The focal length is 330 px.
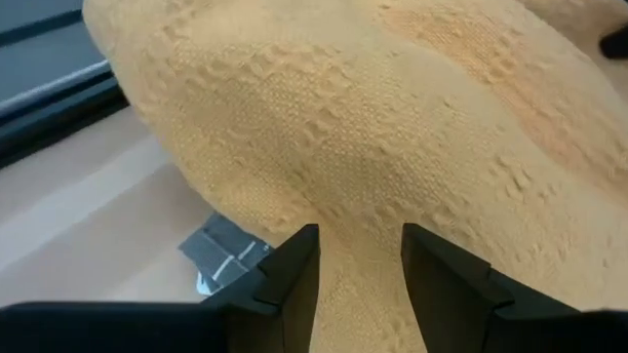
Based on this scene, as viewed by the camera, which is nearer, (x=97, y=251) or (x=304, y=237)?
(x=304, y=237)

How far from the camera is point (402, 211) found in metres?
0.117

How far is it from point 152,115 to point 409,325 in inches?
4.93

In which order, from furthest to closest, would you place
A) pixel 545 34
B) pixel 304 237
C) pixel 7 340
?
pixel 545 34 → pixel 304 237 → pixel 7 340

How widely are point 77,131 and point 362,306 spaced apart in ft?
0.695

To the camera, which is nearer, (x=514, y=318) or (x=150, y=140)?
(x=514, y=318)

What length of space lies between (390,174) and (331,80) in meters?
0.040

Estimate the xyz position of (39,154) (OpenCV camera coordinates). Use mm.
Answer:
(-168, -13, 204)

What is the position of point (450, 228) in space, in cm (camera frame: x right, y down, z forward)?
(4.8, 1.8, 11.5)

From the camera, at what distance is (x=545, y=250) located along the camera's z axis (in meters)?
0.122

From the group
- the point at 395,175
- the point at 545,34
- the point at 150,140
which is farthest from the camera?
the point at 150,140

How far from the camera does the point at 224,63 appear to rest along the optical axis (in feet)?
0.396

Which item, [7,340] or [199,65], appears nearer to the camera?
[7,340]

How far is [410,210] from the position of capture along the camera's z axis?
0.117 metres

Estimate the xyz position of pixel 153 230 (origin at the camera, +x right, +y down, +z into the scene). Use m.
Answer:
(-0.095, 0.032, 0.196)

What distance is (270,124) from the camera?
0.397 feet

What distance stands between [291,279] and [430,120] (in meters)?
0.084

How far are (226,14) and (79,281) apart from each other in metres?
0.154

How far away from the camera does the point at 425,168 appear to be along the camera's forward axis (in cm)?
11.7

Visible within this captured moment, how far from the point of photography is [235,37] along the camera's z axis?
123mm

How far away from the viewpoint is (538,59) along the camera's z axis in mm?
148

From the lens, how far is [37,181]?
0.196 m
